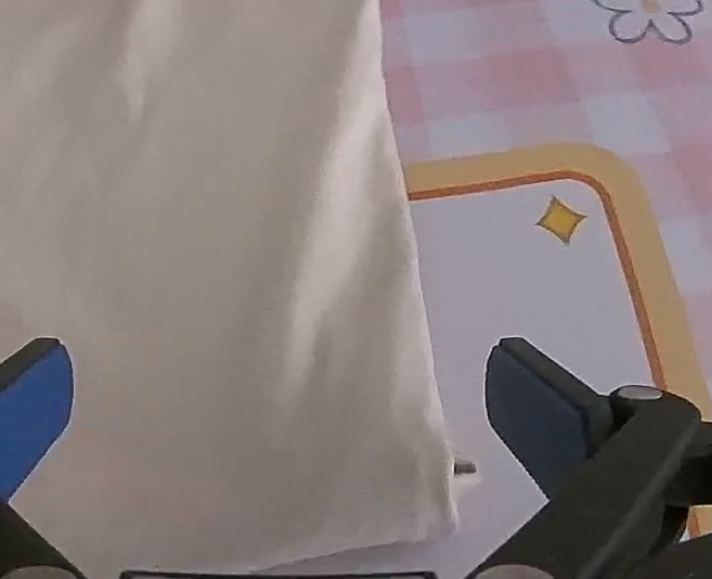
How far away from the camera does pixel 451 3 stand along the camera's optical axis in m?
0.294

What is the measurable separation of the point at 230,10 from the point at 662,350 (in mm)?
193

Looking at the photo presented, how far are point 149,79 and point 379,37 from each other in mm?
84

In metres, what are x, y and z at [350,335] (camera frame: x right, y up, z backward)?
(-0.001, -0.012, -0.210)

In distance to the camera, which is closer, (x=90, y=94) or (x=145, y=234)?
(x=145, y=234)

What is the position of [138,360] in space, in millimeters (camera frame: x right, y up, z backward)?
(-59, -20, -216)

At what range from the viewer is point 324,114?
24.8cm

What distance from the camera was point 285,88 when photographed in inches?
10.21

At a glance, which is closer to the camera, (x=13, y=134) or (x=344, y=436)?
(x=344, y=436)

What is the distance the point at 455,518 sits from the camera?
19.0 cm

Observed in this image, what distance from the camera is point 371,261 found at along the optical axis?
0.221 meters

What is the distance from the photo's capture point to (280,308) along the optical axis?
21.7 centimetres

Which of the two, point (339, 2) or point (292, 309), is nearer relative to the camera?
point (292, 309)

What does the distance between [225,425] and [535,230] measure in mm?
108

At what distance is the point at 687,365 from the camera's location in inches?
8.50

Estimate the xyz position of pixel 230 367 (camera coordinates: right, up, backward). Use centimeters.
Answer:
(-3.2, -2.1, -21.1)

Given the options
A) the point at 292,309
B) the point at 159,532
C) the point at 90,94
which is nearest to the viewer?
the point at 159,532

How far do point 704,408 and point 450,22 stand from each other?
0.546 ft

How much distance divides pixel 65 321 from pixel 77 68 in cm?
10.8

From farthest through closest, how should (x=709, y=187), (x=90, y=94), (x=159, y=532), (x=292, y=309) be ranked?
1. (x=90, y=94)
2. (x=709, y=187)
3. (x=292, y=309)
4. (x=159, y=532)

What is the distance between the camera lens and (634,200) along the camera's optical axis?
9.62 inches

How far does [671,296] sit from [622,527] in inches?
6.79

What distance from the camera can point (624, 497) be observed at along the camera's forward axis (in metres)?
0.075
